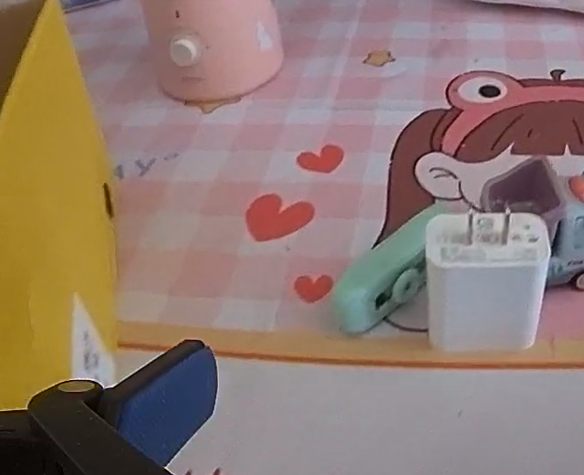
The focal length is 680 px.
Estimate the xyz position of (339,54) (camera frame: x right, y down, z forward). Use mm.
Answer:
(30, -120, 436)

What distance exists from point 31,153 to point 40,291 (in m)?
0.048

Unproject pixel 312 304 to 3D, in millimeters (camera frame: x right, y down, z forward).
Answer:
(8, 28, 286)

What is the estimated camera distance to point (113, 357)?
0.272 metres

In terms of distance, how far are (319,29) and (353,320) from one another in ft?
0.881

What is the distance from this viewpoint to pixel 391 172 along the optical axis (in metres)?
0.342

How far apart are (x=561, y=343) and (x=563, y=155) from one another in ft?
0.405

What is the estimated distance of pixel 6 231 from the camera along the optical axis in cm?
18.4

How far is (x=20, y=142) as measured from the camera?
0.692ft

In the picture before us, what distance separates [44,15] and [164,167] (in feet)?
0.413

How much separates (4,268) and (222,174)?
0.192m

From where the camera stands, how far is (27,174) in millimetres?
211

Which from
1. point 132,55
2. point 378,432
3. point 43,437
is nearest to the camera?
point 43,437

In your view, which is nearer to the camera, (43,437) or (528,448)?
(43,437)

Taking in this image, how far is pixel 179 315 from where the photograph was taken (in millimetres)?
292

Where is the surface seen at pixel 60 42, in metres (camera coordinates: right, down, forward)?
(-0.104, -0.082, 0.279)

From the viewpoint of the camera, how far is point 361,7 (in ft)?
1.590

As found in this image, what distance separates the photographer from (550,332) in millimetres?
256

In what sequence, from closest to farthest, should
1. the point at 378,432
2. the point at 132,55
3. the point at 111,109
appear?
the point at 378,432 → the point at 111,109 → the point at 132,55

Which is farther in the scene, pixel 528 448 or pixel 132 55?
pixel 132 55

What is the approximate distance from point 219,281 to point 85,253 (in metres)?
0.065

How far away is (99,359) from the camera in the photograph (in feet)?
0.824
